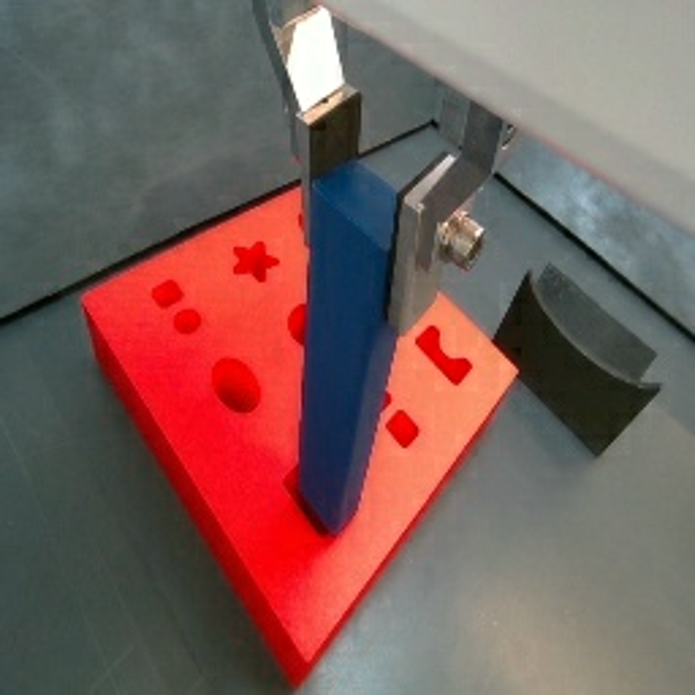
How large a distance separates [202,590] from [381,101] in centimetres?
48.1

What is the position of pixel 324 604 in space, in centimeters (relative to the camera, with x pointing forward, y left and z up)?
(21.7, 0.8, -9.8)

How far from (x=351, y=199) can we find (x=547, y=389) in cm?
32.0

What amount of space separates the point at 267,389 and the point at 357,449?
115mm

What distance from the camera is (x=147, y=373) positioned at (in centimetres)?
26.5

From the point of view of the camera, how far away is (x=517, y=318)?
1.249 ft

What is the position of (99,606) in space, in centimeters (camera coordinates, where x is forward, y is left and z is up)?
(23.9, 13.6, -10.9)

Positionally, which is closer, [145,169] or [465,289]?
[145,169]

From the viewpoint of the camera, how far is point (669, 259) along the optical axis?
1.640ft

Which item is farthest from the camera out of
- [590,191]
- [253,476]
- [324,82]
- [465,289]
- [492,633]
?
[590,191]

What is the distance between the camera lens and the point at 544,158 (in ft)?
1.840

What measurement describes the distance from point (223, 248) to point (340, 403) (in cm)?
20.8

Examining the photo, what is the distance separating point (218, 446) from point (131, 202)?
0.214 m

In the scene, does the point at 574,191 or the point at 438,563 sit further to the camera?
the point at 574,191

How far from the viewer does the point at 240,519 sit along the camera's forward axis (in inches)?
9.07

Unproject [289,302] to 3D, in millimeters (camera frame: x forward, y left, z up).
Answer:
(320, 38, 27)

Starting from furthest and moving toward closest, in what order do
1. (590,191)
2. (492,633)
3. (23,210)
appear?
(590,191) > (23,210) > (492,633)

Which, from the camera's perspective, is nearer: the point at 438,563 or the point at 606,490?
the point at 438,563

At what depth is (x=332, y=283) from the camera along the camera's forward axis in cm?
14.0

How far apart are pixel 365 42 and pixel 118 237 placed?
34.3 cm

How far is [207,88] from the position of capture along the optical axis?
407mm

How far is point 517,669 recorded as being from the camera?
0.870 ft

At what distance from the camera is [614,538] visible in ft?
1.081
